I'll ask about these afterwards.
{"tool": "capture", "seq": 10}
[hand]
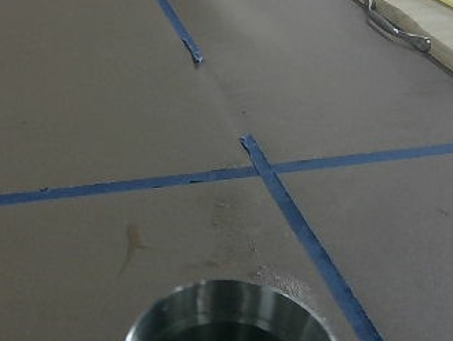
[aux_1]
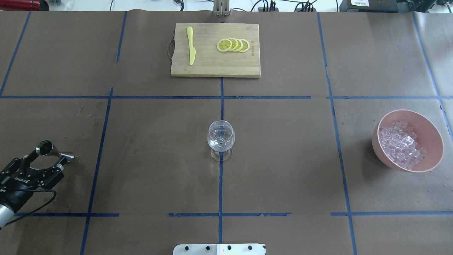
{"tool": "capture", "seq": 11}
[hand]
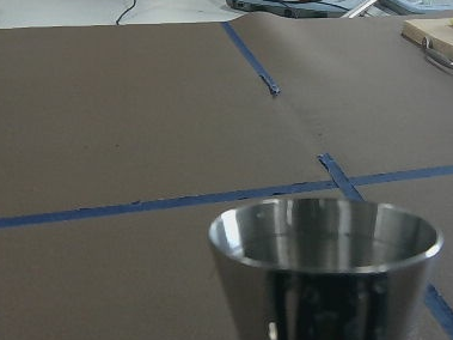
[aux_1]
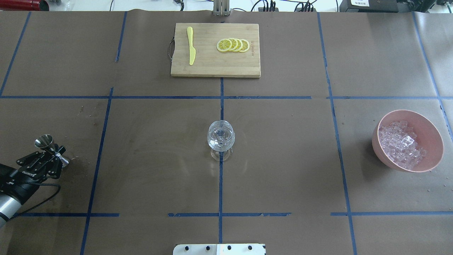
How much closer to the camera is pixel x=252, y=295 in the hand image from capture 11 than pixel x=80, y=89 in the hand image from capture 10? 0.313 metres
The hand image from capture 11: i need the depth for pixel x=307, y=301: 0.150 metres
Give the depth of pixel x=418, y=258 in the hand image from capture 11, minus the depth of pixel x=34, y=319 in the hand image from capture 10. -0.139 metres
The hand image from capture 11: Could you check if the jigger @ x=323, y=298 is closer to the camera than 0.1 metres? Nope
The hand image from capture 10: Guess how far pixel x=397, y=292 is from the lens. 0.326 metres
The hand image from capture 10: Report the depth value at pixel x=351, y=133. 0.450 metres
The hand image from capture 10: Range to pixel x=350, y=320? 0.308 metres
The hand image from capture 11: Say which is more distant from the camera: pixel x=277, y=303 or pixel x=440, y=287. Pixel x=440, y=287
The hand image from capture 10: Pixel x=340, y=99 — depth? 0.490 metres
